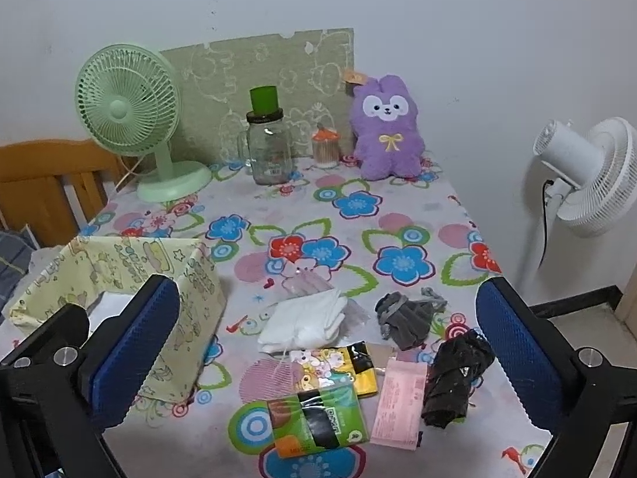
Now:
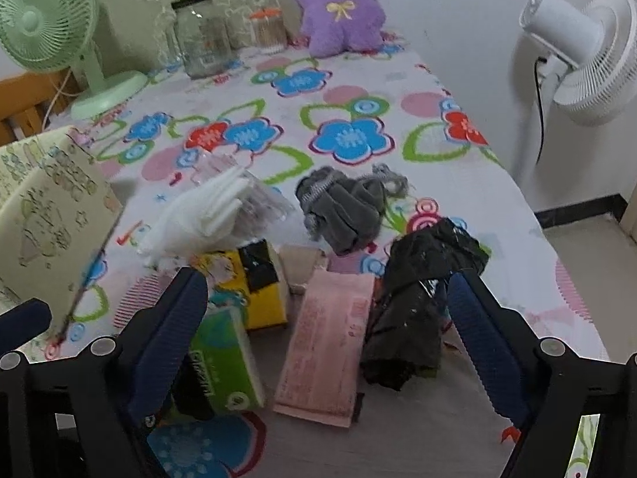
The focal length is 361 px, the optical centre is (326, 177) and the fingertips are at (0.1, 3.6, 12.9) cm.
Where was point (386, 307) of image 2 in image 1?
[438, 382]
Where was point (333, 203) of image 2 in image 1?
[403, 319]
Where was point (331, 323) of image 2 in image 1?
[403, 392]
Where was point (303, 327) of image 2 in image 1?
[386, 394]
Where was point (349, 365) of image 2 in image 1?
[415, 415]
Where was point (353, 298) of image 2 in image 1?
[416, 377]
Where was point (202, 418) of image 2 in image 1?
[329, 448]
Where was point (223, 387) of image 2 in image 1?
[346, 428]
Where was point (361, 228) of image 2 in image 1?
[419, 334]
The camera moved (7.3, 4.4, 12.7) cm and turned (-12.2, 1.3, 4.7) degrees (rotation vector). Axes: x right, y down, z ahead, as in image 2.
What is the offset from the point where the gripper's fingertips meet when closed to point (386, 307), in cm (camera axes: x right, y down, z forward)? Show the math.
Match in image 1: (438, 382)
Lens distortion: too large to triangulate
Depth ≈ 17.3 cm
Right of the camera ≈ 3.1 cm
Down from the camera ≈ 6.6 cm
From the fingertips = (right, down, depth) - fingertips = (3.1, 6.6, 17.3) - (0.1, 3.6, 12.9) = (3.0, 3.0, 4.4) cm
Would closing now pinch that exact spot? no
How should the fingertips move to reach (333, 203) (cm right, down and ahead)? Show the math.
Match in image 1: (403, 319)
Lens distortion: too large to triangulate
Depth ≈ 22.8 cm
Right of the camera = (x - centre x) * depth / focal length = (333 - 326) * 22.8 / 361 = 0.4 cm
Down from the camera = (y - centre y) * depth / focal length = (203 - 177) * 22.8 / 361 = 1.6 cm
From the fingertips = (right, down, depth) - fingertips = (0.4, 1.6, 22.8) - (0.1, 3.6, 12.9) = (0.3, -2.0, 9.9) cm
Would closing now pinch that exact spot? no
